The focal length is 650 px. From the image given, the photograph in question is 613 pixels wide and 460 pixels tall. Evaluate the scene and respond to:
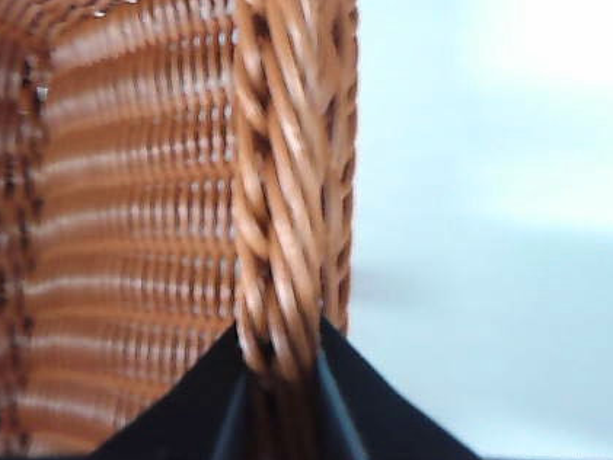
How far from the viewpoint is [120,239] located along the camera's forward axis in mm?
231

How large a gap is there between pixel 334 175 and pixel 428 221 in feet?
0.45

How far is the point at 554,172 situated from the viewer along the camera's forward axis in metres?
0.25

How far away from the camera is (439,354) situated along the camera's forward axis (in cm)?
24.9

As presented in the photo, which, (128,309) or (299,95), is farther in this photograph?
(128,309)

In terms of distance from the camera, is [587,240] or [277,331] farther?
[587,240]

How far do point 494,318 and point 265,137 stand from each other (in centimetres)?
16.1

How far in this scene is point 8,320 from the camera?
0.830ft

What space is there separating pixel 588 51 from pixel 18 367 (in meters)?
0.25

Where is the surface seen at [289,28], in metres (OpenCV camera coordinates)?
(-0.003, -0.034, 0.110)

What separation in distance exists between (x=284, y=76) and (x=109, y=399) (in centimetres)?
15.6

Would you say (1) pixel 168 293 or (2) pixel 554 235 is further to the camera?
(2) pixel 554 235

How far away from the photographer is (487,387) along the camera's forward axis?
9.48 inches

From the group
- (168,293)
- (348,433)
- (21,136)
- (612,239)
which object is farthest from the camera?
(21,136)

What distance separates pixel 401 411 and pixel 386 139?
0.19 meters

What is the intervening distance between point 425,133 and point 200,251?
11.4cm

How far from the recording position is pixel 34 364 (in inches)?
9.94

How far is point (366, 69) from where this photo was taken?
11.33 inches

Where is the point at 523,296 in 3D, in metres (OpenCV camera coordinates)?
(0.078, 0.024, 0.243)

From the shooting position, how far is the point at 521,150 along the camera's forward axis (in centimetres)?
25.5

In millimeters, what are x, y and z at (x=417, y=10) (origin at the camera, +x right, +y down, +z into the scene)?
(48, -96, 285)

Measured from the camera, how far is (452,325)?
25.0 centimetres

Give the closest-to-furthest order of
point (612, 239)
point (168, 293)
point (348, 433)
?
point (348, 433) → point (168, 293) → point (612, 239)
